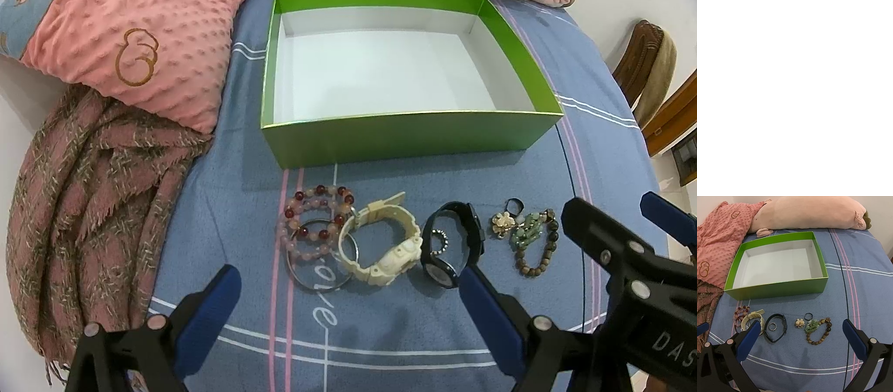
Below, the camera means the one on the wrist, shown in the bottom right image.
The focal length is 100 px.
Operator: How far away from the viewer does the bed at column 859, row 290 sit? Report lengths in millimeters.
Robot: ~258 millimeters
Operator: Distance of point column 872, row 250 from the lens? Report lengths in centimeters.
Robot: ~33.2 centimeters
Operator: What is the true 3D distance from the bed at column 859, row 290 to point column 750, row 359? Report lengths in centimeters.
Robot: ~38.0 centimeters
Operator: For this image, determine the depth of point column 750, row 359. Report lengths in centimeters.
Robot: ~20.4 centimeters
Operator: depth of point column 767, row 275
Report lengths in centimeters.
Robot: ~31.1 centimeters
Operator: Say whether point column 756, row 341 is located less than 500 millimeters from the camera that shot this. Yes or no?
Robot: yes
